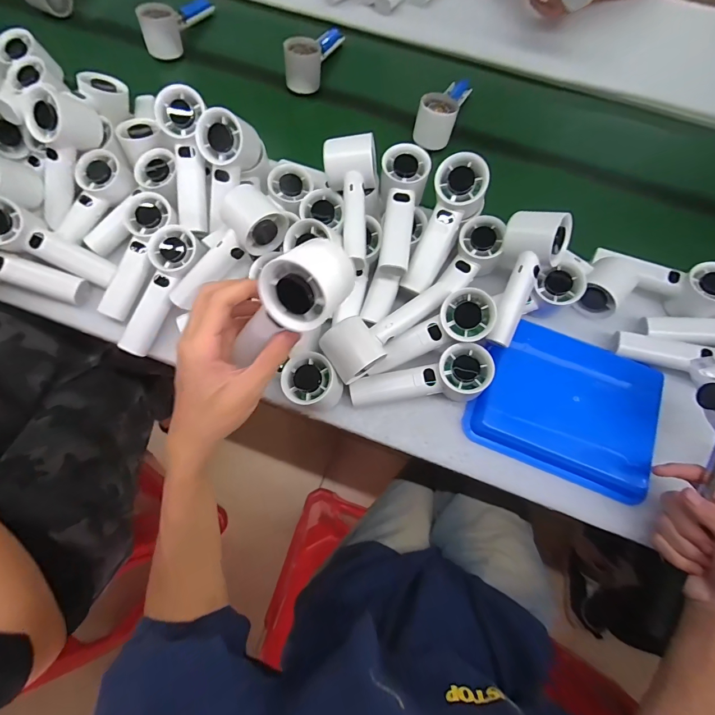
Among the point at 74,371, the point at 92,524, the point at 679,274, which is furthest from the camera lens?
the point at 74,371

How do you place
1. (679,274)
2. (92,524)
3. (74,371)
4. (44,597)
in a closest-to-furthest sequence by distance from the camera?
(44,597)
(679,274)
(92,524)
(74,371)

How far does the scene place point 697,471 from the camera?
365 mm

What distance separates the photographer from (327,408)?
41.8 cm

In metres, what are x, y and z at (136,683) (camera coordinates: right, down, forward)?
(-0.157, 0.232, 0.261)

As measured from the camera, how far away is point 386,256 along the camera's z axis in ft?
1.350

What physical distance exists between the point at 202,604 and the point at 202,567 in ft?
0.117

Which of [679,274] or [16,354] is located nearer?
[679,274]

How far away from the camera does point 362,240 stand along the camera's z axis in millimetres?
409

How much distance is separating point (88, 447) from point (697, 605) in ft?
2.570

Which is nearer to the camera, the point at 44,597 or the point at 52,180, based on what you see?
the point at 44,597

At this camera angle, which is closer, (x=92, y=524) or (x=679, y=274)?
(x=679, y=274)

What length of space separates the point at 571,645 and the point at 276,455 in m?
0.958

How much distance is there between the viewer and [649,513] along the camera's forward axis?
40.1 cm

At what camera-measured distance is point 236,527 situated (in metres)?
1.049

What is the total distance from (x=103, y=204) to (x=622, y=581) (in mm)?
1374

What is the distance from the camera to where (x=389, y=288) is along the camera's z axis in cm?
43.8

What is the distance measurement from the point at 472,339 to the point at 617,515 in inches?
10.11

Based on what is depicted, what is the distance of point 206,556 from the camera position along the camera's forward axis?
13.15 inches

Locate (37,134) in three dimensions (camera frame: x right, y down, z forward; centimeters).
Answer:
(-37.9, -26.4, 43.6)

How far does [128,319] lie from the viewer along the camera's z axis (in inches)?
17.52

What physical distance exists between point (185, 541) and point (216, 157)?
1.332 ft

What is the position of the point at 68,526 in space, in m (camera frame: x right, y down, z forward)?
(-0.393, 0.230, 0.500)
